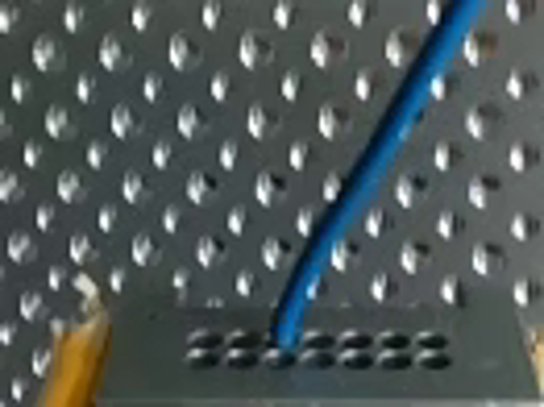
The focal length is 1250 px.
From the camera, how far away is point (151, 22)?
13.43 inches

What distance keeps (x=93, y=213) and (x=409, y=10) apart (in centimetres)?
11.3

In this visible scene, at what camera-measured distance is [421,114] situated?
0.332 m

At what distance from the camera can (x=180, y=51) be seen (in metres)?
0.343

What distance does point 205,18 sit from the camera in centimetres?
33.4

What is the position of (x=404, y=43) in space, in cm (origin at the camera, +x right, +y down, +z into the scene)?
(3.5, -4.2, 32.4)

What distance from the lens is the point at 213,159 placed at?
1.152ft

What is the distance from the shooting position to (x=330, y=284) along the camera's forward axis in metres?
0.359

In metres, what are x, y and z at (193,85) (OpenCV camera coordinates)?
(-0.022, -0.033, 0.343)

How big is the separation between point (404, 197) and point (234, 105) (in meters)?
0.053

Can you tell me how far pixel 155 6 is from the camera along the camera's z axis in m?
0.336

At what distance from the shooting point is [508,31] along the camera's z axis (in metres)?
0.315
